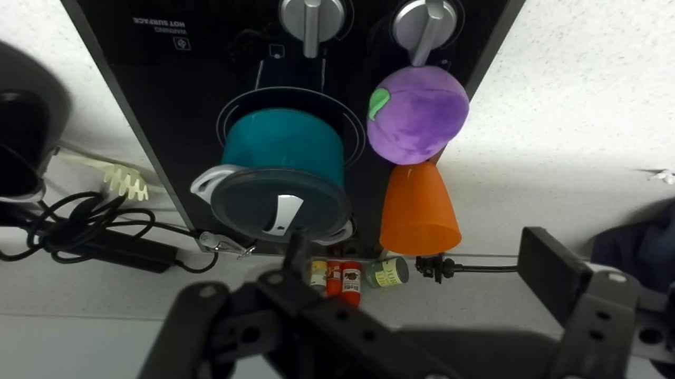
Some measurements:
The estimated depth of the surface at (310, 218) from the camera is 318 millimeters.
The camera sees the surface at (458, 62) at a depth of 296 millimeters.
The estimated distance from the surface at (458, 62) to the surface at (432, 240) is 166 millimeters.
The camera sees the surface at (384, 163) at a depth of 408 millimeters.
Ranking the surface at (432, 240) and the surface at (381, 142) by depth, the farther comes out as the surface at (432, 240).
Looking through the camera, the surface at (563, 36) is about 277 millimeters away.
